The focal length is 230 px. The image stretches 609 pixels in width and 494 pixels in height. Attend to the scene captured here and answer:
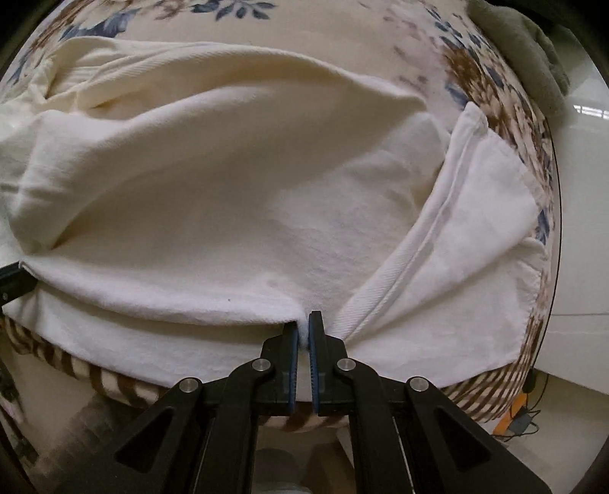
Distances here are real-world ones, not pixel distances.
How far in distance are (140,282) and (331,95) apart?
0.172m

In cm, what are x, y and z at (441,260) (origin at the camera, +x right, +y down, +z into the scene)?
(9.8, 0.2, 14.4)

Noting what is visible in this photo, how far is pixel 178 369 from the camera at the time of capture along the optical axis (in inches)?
4.19

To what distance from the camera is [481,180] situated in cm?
16.4

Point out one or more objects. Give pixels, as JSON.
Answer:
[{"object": "floral blanket", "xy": [243, 27]}]

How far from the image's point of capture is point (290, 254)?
12.7 cm

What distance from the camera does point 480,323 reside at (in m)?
0.149

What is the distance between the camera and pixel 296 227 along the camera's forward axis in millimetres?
130

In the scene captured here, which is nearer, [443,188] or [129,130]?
[129,130]

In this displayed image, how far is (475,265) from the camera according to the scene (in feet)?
0.490

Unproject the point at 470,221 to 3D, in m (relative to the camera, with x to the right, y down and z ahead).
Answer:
(0.137, -0.029, 0.155)

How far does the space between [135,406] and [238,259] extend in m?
0.129

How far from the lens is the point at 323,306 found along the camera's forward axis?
0.126 meters

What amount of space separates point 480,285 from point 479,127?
0.172 metres

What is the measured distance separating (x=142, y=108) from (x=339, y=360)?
0.650 feet

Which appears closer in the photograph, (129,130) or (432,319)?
(129,130)

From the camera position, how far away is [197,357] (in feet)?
0.360
